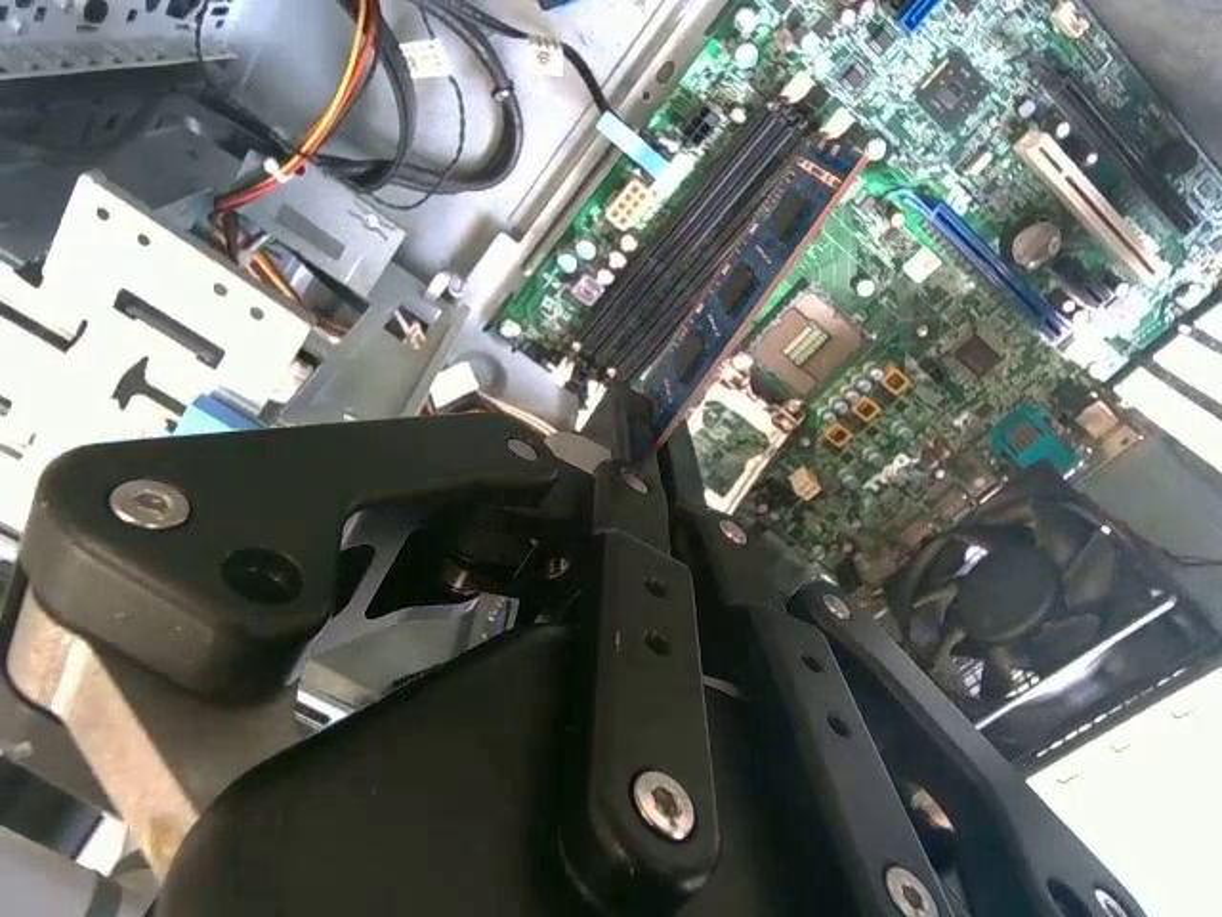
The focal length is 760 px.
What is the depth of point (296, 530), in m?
0.076
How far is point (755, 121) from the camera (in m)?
0.296
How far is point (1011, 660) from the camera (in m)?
0.283
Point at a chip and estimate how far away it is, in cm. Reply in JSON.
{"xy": [951, 90], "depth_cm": 29.3}
